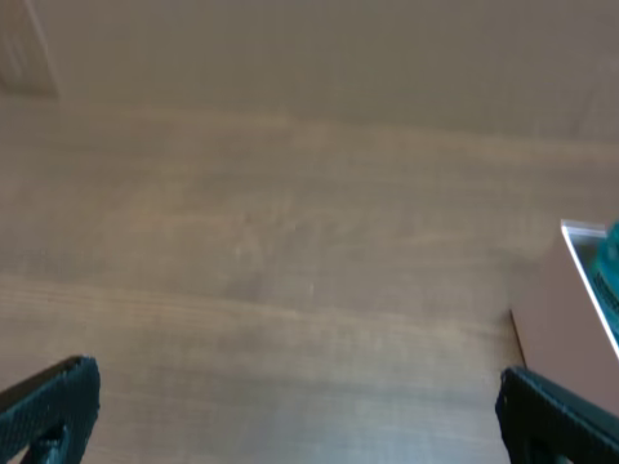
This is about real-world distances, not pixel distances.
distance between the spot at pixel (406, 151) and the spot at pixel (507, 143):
0.16 metres
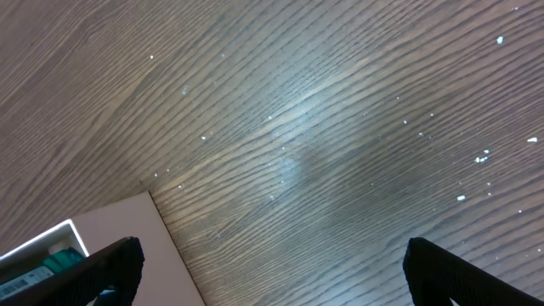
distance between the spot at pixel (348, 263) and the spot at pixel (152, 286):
0.20 metres
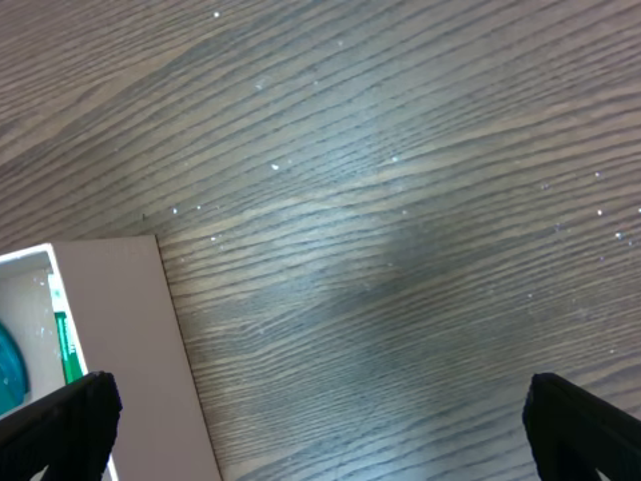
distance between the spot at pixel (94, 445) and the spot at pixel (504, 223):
0.25 metres
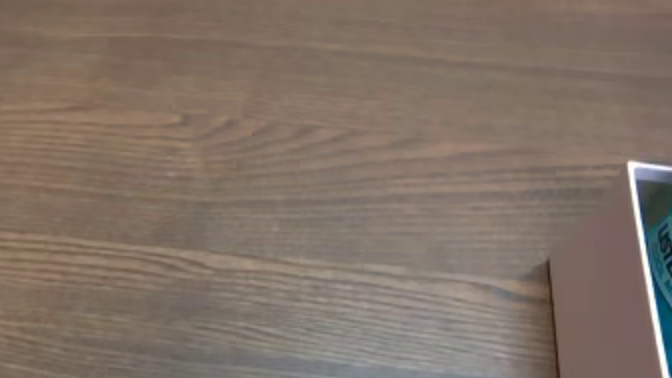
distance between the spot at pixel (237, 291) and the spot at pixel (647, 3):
0.48 metres
